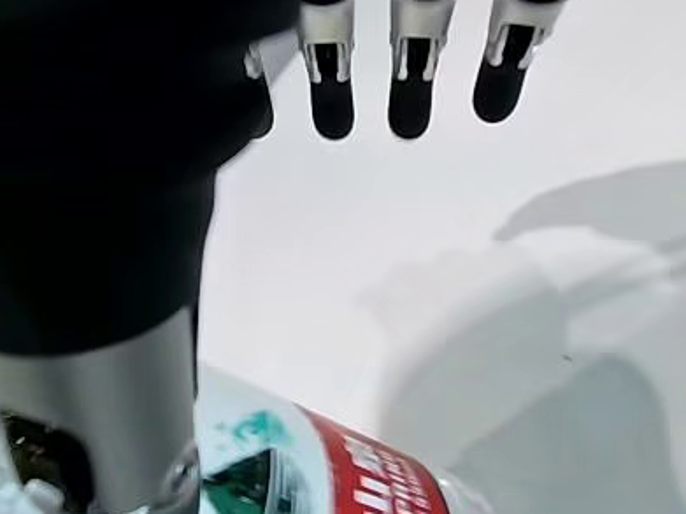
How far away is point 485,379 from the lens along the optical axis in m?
0.215

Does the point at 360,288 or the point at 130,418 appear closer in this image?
the point at 130,418

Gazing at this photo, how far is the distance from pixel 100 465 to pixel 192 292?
0.029m

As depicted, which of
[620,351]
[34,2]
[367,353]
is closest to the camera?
[34,2]

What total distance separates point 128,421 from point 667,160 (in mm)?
209

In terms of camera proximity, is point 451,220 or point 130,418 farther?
point 451,220

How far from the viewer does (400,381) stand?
0.783ft

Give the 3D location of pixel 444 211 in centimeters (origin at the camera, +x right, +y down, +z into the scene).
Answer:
(4.9, -2.2, 27.0)

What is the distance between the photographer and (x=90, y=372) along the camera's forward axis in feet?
0.219

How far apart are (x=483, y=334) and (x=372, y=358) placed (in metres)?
0.053

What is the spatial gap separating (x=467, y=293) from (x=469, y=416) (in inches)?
2.01

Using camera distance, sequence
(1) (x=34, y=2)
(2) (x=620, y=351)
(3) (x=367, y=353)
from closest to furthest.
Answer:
(1) (x=34, y=2), (2) (x=620, y=351), (3) (x=367, y=353)

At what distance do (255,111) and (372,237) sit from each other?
0.765 feet

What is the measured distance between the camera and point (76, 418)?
70 millimetres

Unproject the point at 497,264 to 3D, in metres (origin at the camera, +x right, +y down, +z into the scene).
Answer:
(0.064, 0.003, 0.235)

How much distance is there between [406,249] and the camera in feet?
0.896

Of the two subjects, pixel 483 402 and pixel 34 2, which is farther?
pixel 483 402

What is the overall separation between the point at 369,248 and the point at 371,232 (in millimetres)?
10

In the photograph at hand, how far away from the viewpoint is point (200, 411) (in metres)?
0.103

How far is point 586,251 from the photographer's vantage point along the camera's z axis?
213 mm

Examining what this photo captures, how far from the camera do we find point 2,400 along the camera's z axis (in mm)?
68

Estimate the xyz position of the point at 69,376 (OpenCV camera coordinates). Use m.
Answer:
(-0.033, 0.014, 0.066)

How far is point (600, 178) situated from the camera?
0.225 m
